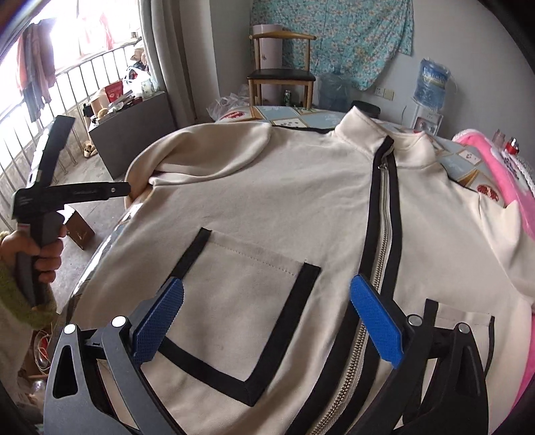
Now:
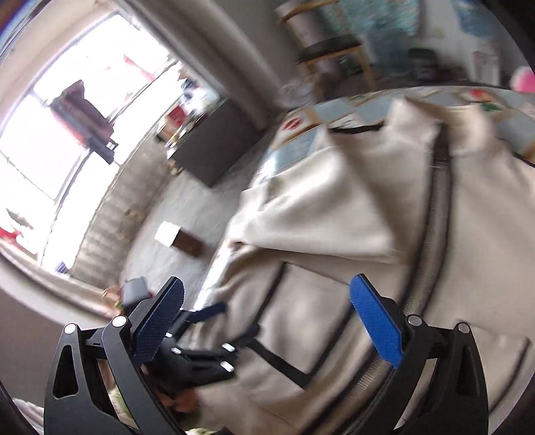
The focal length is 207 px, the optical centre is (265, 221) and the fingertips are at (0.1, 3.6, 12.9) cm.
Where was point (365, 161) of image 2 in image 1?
[307, 151]
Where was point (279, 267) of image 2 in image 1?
[197, 237]
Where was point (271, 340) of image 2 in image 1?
[185, 332]
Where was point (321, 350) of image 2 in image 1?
[264, 345]
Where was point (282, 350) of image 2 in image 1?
[203, 347]
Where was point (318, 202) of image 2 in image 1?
[253, 174]
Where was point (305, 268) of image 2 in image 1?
[232, 236]
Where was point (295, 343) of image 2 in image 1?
[223, 336]
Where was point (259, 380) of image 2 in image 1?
[170, 396]
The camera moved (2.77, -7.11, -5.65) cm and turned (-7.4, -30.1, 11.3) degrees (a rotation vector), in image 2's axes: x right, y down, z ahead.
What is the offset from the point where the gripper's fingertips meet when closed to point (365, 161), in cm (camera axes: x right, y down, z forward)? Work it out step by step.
Same point in image 1: (307, 151)
Lens distortion: noticeable, but triangulation still works here
Without the rotation = (307, 151) rotated by (7.4, 30.1, -11.3) degrees = (430, 70)
Shift in y = 70 - 161 = -91 px
Pixels from centre = 70 - 221 = -151 px
Depth = (focal length * move down - pixels from centre * move ahead) / shift = (207 * (-7.11) - (-151) * (-5.65)) / (-91) = (-1471.77 - 853.15) / (-91) = -2324.92 / (-91) = 25.5 cm
Right of the camera: about 14.0 cm
Down from the camera: about -8.4 cm
From the fingertips = (right, down, depth) - fingertips = (14.0, -8.4, 25.5) - (0.1, 3.6, 12.9) = (13.9, -12.0, 12.6) cm
Between the fingers? no
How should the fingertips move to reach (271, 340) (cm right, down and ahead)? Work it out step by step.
Same point in image 1: (185, 332)
Lens distortion: too large to triangulate
Estimated depth: about 24.2 cm
Right of the camera: about 0.8 cm
Down from the camera: about 15.8 cm
From the fingertips = (right, down, depth) - fingertips = (0.8, 15.8, 24.2) - (0.1, 3.6, 12.9) = (0.7, 12.2, 11.3) cm
Between the fingers? no
